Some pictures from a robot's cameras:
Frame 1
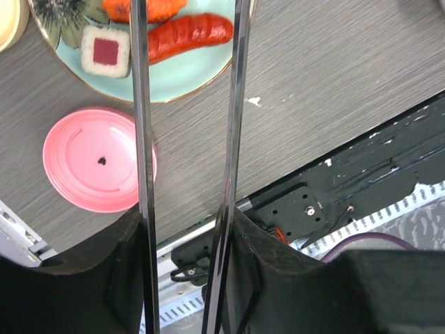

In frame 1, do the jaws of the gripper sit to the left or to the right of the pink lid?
right
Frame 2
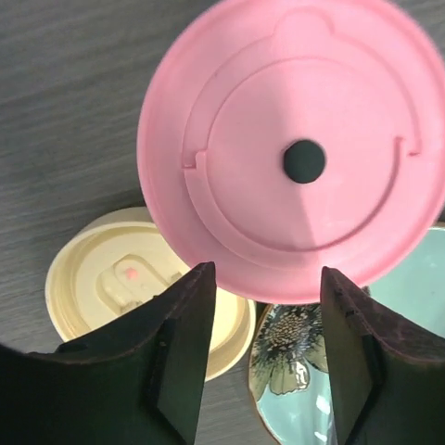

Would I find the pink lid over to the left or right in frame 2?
right
